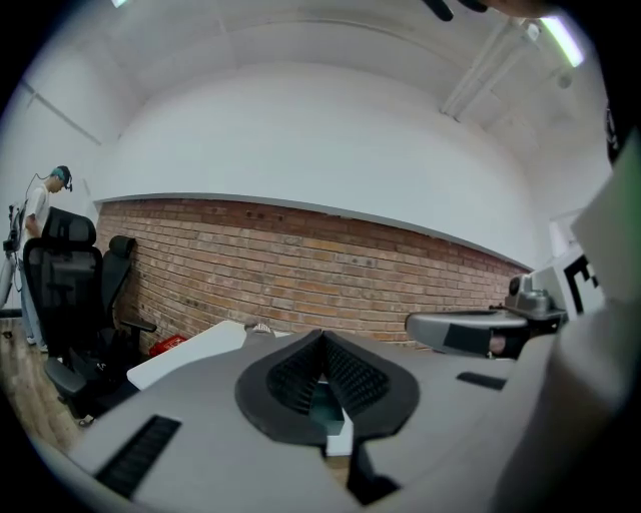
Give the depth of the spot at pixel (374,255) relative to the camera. Around 34.4 in.
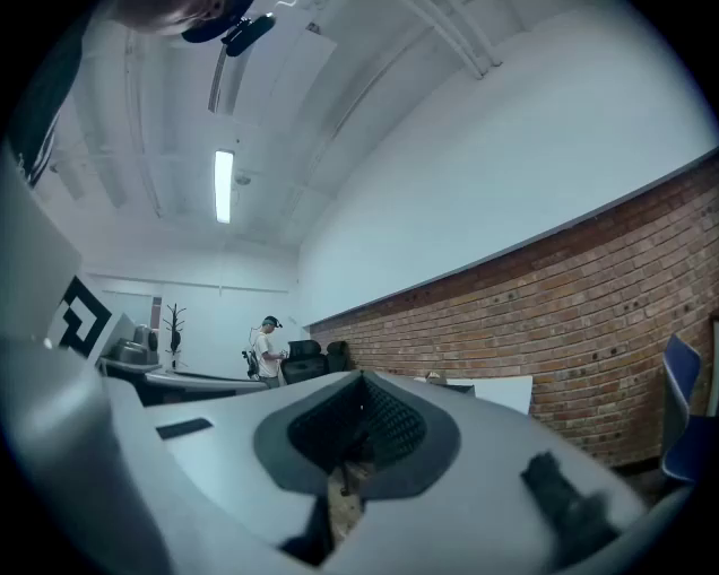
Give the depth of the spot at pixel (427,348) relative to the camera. Around 47.6 in.
